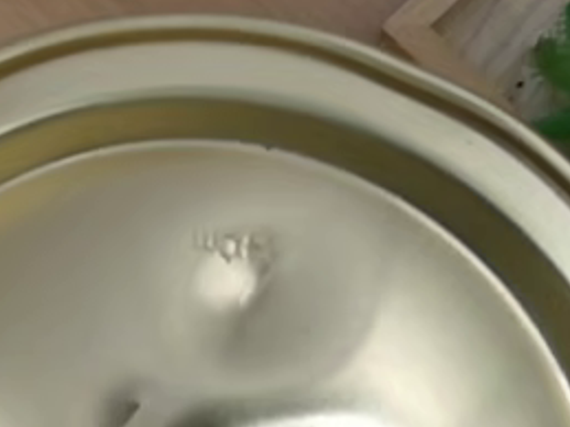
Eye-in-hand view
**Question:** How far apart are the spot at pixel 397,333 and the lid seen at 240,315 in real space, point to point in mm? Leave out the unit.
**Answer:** 26

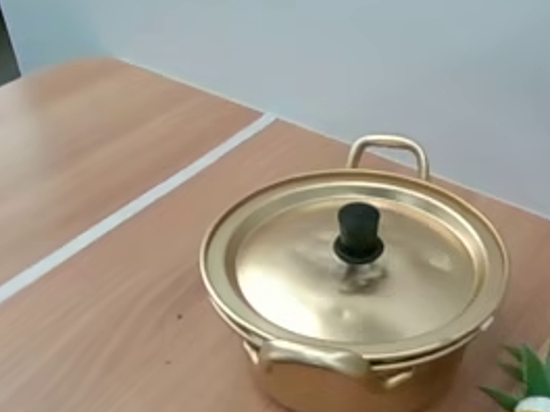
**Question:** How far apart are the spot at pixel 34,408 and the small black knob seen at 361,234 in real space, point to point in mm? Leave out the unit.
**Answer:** 206

